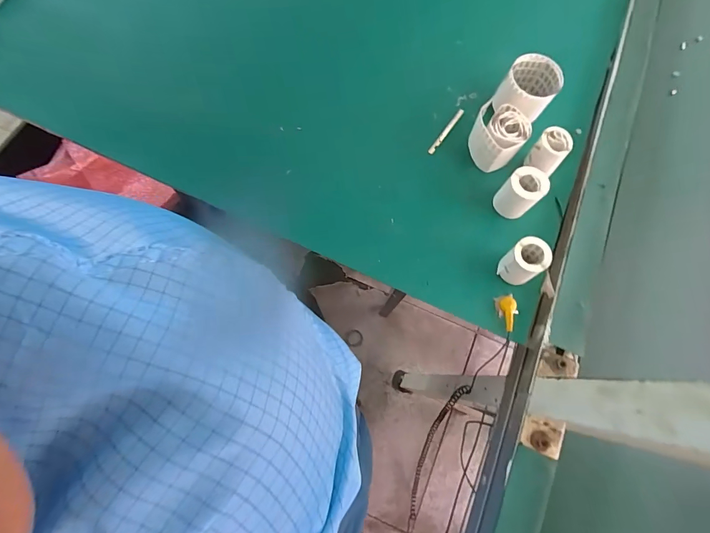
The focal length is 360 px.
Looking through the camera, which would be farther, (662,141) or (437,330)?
(437,330)

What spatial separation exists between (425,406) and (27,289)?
108.0 centimetres

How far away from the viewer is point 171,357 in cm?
10.3

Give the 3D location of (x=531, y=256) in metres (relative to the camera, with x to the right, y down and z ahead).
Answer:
(0.197, -0.012, 0.405)

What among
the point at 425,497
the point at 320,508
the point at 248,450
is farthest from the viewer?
the point at 425,497

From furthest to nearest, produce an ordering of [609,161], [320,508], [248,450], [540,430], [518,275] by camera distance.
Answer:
[609,161] > [518,275] > [540,430] > [320,508] > [248,450]

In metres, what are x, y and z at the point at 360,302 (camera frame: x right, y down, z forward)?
(0.019, 0.115, 1.160)

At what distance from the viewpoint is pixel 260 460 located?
0.108 m

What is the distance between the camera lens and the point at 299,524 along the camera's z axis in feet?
0.391

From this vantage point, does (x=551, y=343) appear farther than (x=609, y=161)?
No

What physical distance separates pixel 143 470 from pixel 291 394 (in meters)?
0.045

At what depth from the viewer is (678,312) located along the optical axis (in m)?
0.423

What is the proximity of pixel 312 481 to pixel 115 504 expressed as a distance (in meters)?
0.057

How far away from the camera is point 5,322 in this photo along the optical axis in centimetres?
9.4

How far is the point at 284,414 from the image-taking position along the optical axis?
0.116 meters

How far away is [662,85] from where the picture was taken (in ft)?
1.664

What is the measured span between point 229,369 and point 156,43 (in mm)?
817

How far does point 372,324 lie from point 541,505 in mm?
794

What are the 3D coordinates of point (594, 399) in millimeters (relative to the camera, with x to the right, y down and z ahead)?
(187, 103, 282)

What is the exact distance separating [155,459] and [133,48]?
2.749 feet

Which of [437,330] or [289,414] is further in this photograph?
[437,330]

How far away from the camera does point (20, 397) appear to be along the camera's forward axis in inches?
3.75

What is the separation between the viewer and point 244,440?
0.347 ft
